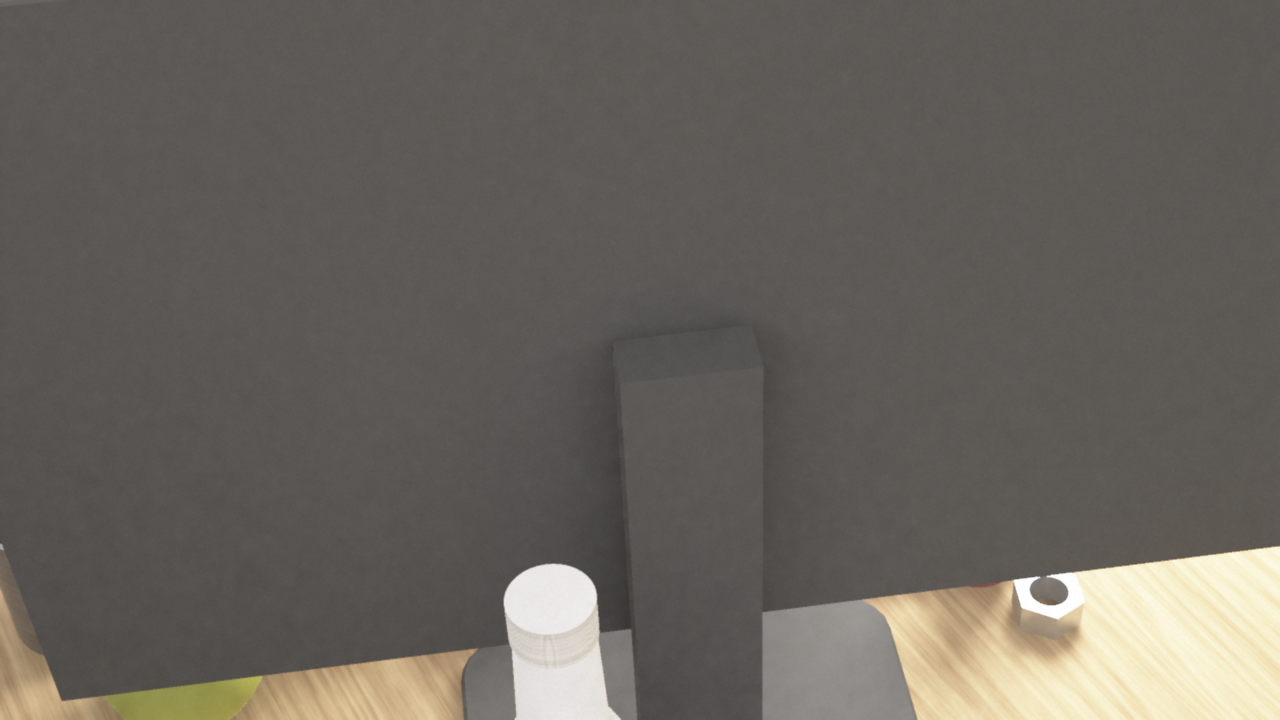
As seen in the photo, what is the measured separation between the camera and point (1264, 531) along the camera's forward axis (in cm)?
88.3

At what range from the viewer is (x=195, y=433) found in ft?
2.493

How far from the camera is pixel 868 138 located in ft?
2.323

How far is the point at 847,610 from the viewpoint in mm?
1000

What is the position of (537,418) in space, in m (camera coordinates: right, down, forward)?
(-0.041, 0.023, 0.778)

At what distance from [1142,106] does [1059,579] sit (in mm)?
354

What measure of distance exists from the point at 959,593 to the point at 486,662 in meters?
0.249

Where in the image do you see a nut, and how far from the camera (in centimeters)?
[1045, 615], 98.4 centimeters

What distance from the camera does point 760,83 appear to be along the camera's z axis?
2.250ft

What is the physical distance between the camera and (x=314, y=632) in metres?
0.845

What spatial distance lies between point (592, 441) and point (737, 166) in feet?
0.470

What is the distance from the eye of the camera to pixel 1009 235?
2.452 feet

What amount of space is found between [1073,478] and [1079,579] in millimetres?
196

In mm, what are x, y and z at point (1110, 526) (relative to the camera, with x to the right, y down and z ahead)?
(210, 74, 867)

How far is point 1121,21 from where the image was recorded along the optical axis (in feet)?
2.259

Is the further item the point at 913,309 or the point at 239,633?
the point at 239,633

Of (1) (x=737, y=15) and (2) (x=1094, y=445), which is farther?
(2) (x=1094, y=445)

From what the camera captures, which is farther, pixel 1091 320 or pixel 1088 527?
pixel 1088 527
